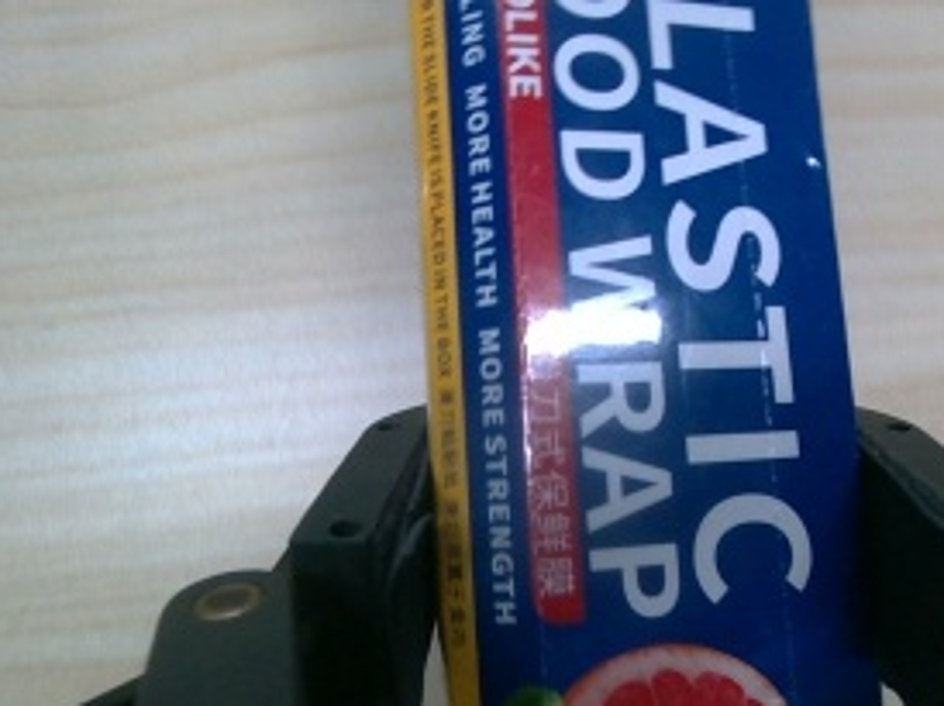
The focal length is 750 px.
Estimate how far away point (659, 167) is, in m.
0.08
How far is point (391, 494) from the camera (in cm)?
7.8
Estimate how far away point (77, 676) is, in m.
0.12
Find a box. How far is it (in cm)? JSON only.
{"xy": [666, 693], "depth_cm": 7.5}
